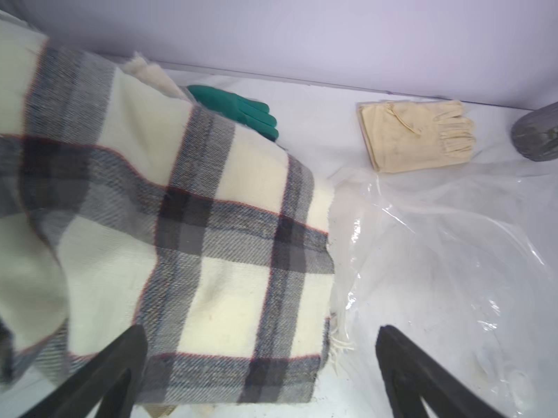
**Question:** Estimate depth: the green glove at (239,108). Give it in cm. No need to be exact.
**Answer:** around 40 centimetres

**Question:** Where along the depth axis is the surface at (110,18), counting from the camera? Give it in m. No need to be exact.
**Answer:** around 0.35 metres

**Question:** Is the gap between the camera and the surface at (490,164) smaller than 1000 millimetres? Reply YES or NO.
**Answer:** YES

